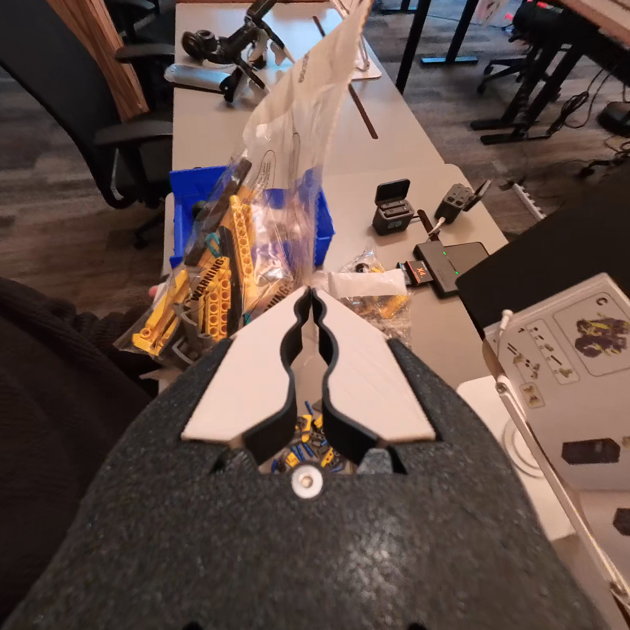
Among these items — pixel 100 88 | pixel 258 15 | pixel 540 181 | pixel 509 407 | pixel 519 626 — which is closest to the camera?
pixel 519 626

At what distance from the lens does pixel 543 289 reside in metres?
0.30

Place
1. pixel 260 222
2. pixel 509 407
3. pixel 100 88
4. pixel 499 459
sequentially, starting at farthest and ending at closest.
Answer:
pixel 100 88, pixel 509 407, pixel 260 222, pixel 499 459

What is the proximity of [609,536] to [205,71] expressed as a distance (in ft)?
4.50

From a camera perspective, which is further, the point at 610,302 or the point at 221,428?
the point at 610,302

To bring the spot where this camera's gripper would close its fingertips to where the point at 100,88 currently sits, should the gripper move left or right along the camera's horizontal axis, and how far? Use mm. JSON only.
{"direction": "left", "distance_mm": 780}

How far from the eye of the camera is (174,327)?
0.679ft

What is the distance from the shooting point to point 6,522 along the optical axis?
0.23 m

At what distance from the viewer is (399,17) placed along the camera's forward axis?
9.687ft

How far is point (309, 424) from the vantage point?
41.6cm

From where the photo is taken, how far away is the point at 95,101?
3.023 ft

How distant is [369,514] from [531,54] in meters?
3.34

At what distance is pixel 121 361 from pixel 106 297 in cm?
110.9

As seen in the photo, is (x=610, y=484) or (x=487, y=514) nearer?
(x=487, y=514)

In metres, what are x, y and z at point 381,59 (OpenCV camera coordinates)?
(0.625, -2.401, 2.487)

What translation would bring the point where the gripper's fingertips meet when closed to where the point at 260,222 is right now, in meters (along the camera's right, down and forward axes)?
(-0.037, -0.049, 0.029)

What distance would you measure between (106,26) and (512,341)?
1956 mm

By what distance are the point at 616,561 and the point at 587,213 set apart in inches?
13.07

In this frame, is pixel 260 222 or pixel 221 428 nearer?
pixel 221 428

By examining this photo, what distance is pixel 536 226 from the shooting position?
302 mm

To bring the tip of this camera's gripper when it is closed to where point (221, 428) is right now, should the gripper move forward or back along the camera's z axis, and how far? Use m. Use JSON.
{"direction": "back", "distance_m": 0.087}

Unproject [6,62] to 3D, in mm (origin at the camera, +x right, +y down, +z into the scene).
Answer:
(-763, -623, 653)

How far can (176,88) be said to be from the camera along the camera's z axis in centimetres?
87.0

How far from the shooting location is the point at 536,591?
4.0 centimetres

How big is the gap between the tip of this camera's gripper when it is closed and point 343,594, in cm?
12.7

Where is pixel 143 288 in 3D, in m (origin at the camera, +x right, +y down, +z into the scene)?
(-0.850, -0.131, 1.309)

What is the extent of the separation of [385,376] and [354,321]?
0.099ft
